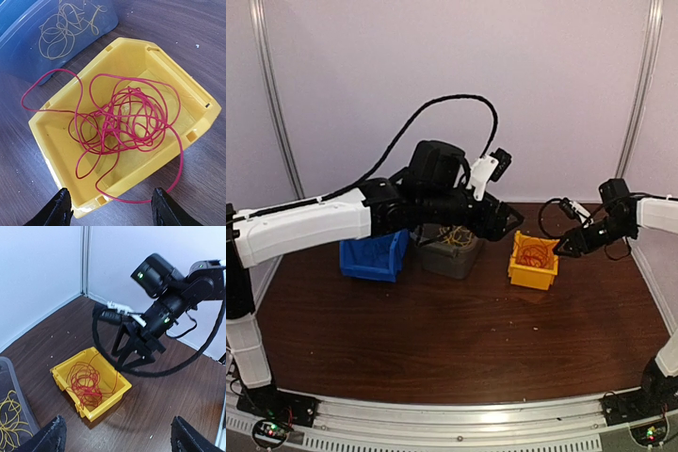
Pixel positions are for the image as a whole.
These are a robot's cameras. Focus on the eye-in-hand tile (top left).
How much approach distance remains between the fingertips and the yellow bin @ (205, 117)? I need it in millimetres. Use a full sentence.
Measured along the approach axis, the fingertips are short of the yellow bin @ (205, 117) by 35 mm.

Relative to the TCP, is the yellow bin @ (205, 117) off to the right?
Yes.

